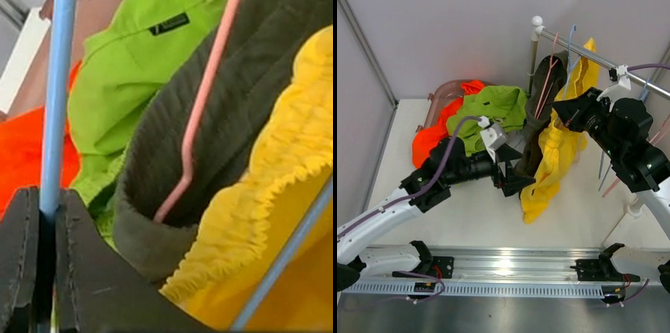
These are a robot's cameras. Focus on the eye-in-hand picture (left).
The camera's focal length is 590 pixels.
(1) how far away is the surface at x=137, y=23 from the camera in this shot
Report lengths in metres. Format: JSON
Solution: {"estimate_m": 0.55}
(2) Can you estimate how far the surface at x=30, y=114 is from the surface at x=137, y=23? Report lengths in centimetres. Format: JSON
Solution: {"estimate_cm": 18}
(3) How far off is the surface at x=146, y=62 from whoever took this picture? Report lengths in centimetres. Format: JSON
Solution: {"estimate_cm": 56}
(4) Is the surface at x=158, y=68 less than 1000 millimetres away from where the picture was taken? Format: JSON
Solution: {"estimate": true}
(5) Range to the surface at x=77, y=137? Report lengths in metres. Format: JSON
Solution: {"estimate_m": 0.60}
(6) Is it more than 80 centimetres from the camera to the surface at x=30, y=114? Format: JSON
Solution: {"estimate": false}
